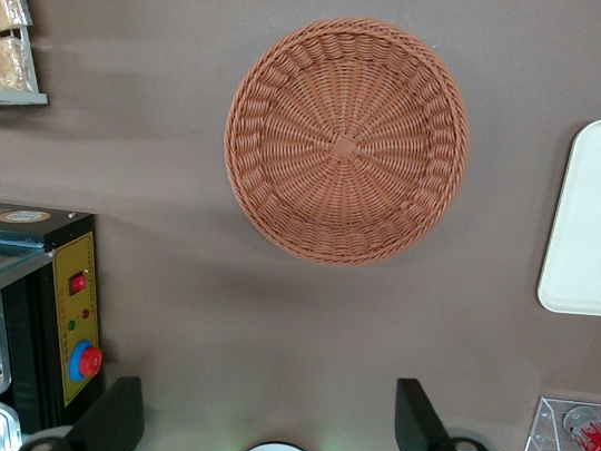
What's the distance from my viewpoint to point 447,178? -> 527 mm
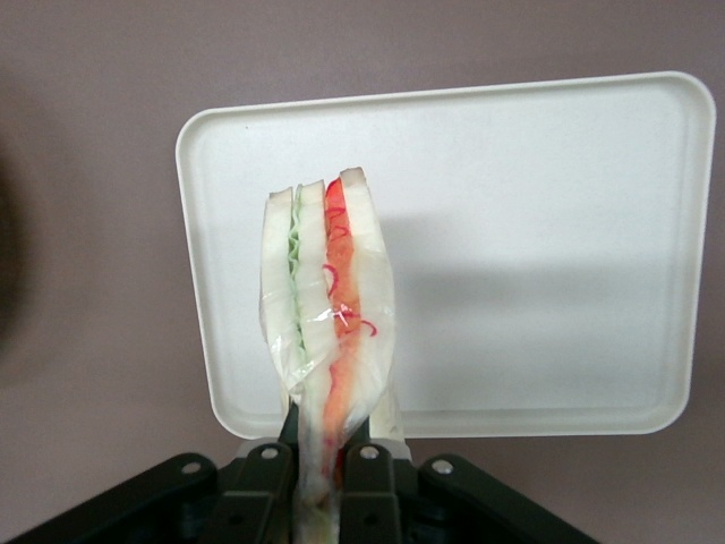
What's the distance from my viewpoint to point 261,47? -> 318 mm
